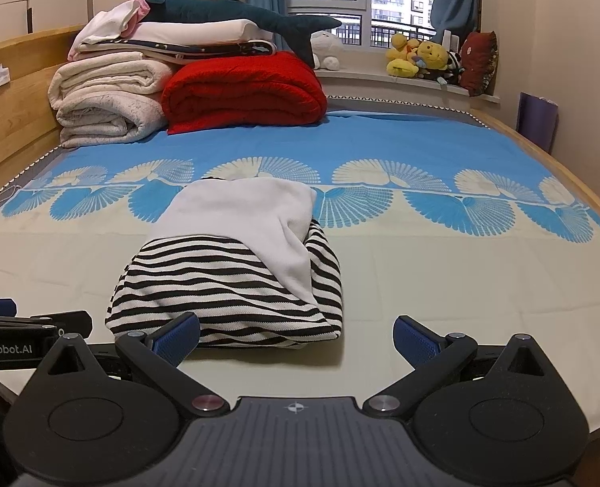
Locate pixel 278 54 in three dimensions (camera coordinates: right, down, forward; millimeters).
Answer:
(-82, -721, 977)

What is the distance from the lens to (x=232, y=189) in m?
0.424

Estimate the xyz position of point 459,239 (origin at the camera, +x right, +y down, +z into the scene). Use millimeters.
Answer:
(284, -8, 482)

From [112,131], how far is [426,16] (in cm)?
223.6

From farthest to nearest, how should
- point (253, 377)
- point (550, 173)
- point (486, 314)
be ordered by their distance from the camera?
point (550, 173) → point (486, 314) → point (253, 377)

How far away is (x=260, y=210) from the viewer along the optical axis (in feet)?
1.311

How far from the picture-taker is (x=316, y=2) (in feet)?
5.676

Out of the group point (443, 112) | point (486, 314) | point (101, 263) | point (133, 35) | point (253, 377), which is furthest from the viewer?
point (443, 112)

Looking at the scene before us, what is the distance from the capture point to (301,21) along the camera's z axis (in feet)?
3.016

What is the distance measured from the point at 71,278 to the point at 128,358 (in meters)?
0.480

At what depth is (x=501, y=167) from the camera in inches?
30.06

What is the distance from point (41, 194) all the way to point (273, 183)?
2.710ft

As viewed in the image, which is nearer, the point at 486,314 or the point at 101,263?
the point at 486,314

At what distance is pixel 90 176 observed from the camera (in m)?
0.747

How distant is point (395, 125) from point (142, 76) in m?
0.998

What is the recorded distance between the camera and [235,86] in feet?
2.935

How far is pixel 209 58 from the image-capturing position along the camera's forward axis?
3.047 feet

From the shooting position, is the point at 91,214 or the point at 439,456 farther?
the point at 91,214

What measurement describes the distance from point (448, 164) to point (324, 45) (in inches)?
39.28

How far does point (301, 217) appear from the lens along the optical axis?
1.268 ft

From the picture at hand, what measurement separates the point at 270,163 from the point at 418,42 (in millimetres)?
1294

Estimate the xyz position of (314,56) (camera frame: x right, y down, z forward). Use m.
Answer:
(0.077, -0.956, 1.318)

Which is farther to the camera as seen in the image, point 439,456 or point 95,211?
point 95,211
